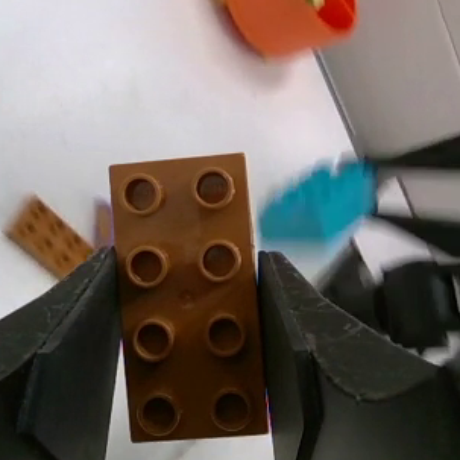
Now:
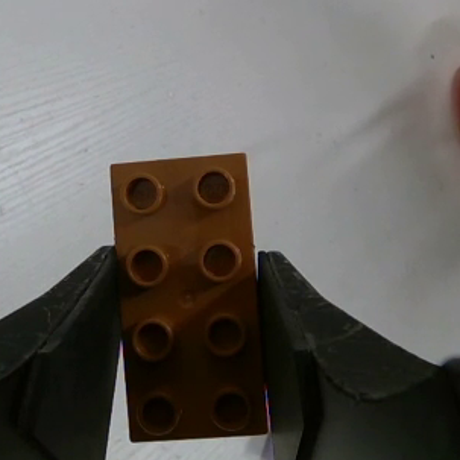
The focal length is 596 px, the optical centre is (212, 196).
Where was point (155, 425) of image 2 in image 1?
moved
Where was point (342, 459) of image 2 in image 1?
on the gripper
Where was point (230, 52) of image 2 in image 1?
out of view
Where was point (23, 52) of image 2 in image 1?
out of view
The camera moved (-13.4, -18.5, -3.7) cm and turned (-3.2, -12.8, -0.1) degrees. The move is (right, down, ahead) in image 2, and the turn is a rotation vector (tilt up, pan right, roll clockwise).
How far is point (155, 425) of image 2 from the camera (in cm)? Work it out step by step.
Match in image 1: it moved, so can't triangulate
Depth by eye ≈ 13.8 cm
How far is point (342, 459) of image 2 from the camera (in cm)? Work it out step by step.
Match in image 1: it moves with the camera, so can't triangulate
Depth by eye ≈ 5.5 cm
